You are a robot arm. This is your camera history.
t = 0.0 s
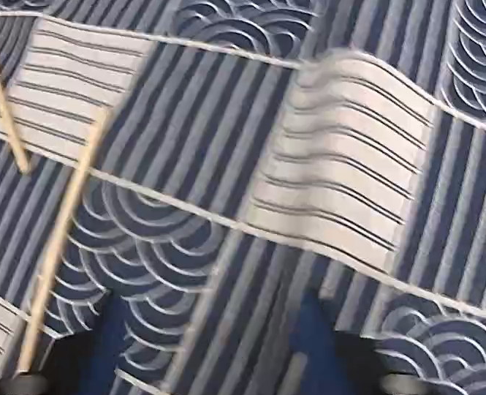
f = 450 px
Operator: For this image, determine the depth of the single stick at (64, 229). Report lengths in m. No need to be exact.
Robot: about 0.19 m
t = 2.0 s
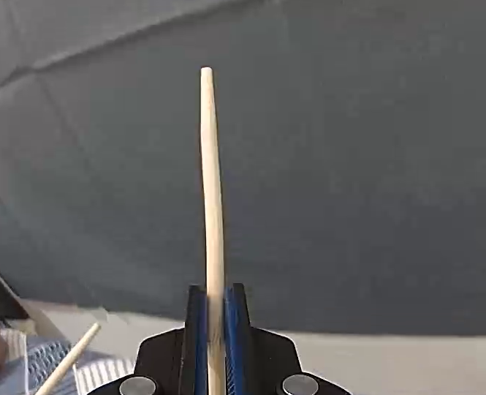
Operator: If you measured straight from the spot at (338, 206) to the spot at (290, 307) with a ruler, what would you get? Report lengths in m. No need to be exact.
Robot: about 0.13 m
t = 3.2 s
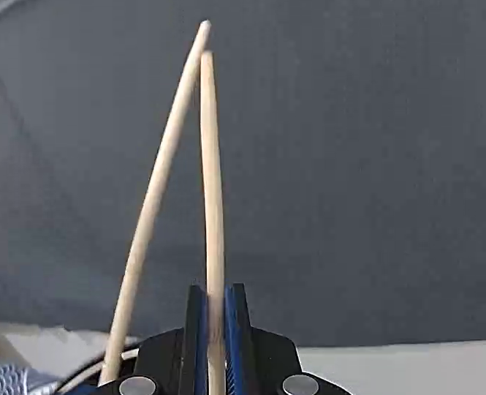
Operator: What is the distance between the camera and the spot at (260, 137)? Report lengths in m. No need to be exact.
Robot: about 0.24 m
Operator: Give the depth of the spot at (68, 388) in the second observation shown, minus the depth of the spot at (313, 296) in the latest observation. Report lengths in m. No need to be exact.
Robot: 0.16 m
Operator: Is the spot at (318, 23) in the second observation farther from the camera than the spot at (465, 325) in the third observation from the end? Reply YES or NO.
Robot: YES
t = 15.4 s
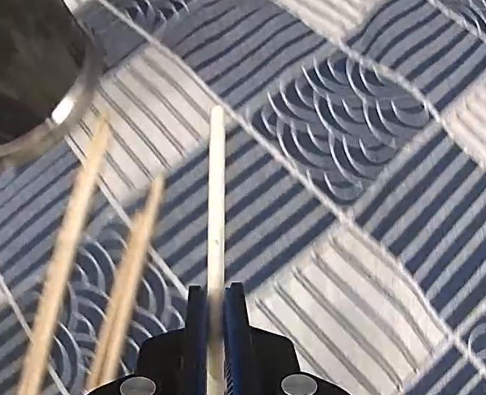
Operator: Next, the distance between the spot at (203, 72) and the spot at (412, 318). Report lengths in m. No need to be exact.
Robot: about 0.16 m
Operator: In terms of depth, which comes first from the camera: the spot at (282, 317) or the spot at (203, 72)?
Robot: the spot at (282, 317)
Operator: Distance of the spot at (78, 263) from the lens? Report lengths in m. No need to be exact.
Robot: about 0.20 m
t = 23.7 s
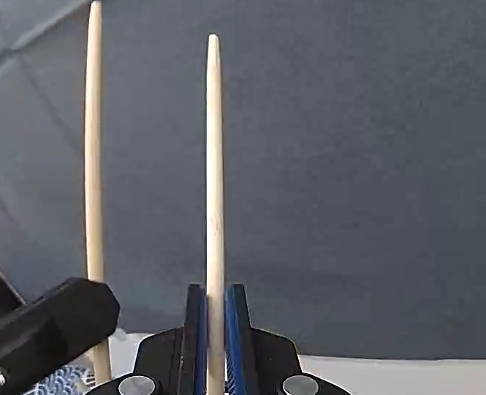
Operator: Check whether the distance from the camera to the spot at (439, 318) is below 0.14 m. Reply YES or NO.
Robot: NO
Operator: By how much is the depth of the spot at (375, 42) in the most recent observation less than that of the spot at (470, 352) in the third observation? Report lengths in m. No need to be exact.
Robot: 0.10 m
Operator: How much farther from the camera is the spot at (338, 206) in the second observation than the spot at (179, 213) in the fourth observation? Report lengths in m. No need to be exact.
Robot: 0.10 m
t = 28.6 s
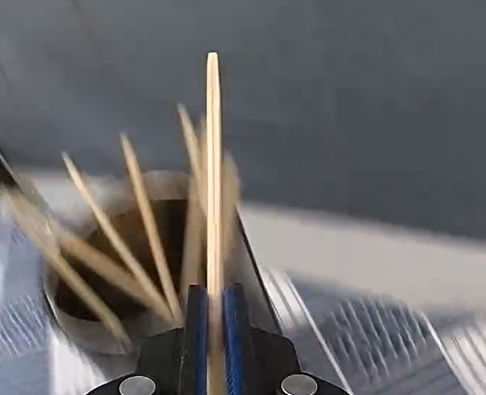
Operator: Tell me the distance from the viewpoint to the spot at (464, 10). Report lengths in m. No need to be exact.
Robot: about 0.21 m
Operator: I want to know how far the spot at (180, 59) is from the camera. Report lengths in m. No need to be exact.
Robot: about 0.34 m
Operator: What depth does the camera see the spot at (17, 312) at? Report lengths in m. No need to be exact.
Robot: about 0.42 m
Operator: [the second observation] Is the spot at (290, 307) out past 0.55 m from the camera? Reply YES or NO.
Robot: NO
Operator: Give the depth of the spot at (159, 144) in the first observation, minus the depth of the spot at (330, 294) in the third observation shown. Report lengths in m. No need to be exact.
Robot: -0.10 m
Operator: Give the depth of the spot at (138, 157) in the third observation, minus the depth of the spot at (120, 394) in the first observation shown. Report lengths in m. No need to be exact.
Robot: 0.11 m
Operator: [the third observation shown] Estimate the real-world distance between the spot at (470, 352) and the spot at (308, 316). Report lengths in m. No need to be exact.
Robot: about 0.12 m
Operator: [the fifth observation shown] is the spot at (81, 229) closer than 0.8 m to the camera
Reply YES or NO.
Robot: YES
